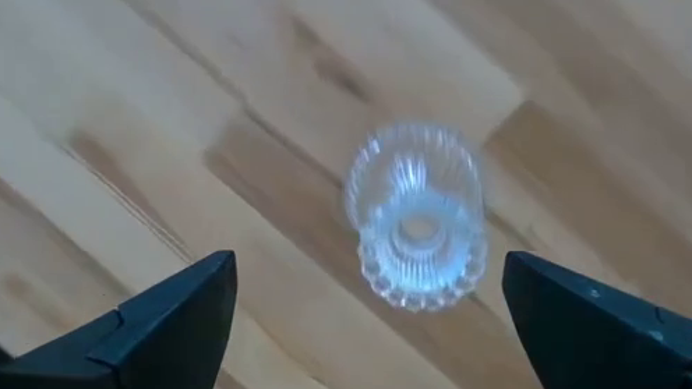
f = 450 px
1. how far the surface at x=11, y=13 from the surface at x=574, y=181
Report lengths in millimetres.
304 millimetres
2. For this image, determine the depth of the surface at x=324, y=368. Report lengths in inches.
10.3 inches
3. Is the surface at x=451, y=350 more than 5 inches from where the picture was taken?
Yes
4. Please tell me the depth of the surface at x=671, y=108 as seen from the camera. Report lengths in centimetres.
21.3 centimetres
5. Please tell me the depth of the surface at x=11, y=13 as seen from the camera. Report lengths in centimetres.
23.5 centimetres
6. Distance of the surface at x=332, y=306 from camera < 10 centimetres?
No
